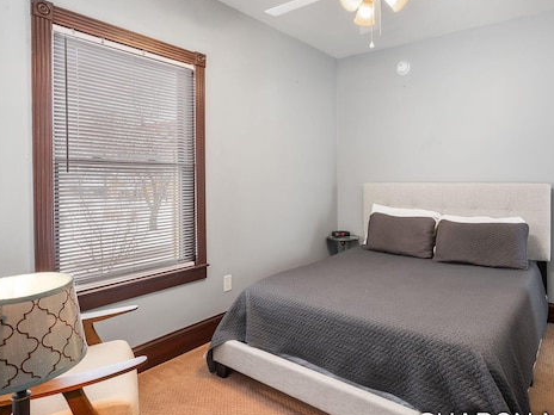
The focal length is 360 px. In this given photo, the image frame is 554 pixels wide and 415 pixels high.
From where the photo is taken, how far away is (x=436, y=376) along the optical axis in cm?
153

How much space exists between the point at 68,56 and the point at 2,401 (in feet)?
5.61

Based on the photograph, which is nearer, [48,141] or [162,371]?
[48,141]

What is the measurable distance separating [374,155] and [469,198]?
1.06 meters

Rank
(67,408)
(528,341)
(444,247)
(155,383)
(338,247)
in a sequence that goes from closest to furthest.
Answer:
1. (67,408)
2. (528,341)
3. (155,383)
4. (444,247)
5. (338,247)

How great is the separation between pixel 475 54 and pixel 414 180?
128cm

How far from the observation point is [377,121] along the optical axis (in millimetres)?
3805

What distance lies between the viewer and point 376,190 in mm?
3762

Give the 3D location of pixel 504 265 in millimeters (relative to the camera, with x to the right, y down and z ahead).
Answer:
(1670, 419, 2628)

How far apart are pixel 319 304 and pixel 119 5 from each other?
2154 millimetres

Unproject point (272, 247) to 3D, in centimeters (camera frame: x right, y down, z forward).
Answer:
(-3, 36, 337)

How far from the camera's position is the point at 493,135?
3150 millimetres

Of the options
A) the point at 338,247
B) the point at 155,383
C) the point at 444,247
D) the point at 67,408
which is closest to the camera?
the point at 67,408

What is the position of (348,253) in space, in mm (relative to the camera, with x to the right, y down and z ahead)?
(636, 400, 3223)

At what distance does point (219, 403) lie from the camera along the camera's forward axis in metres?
2.09

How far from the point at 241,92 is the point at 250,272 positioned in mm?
1530

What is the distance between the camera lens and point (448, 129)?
3.37 meters

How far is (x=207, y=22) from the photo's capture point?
8.83 ft

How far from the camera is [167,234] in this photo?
2.58 metres

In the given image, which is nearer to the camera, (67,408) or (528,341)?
(67,408)

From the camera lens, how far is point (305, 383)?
191 cm

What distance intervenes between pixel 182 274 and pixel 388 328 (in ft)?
4.94

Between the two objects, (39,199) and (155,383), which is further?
(155,383)
